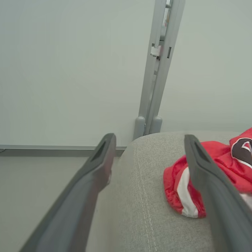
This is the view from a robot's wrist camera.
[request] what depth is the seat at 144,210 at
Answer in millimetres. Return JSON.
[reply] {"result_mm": 265}
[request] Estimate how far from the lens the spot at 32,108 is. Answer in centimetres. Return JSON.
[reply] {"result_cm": 62}
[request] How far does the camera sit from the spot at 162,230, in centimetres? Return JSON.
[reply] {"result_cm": 23}
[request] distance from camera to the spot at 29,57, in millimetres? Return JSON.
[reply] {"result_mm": 530}
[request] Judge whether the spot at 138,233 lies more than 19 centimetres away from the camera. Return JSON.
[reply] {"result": true}
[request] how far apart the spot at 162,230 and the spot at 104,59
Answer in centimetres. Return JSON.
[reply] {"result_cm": 49}
